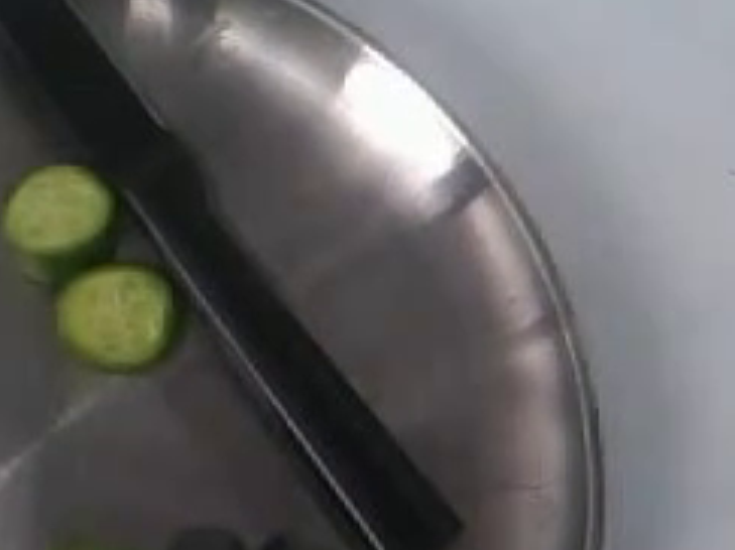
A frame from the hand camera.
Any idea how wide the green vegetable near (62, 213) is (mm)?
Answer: Just about 28mm.
